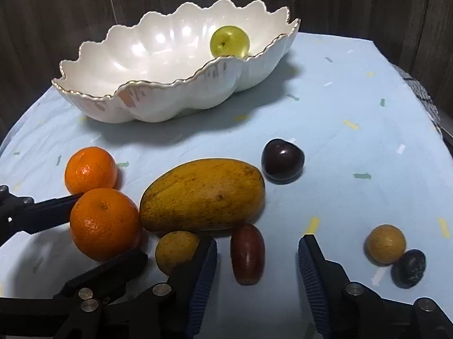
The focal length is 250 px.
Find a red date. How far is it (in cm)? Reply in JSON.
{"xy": [248, 254], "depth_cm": 12.3}
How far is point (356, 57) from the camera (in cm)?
30.1
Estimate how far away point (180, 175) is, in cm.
13.7
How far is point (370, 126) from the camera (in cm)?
20.4
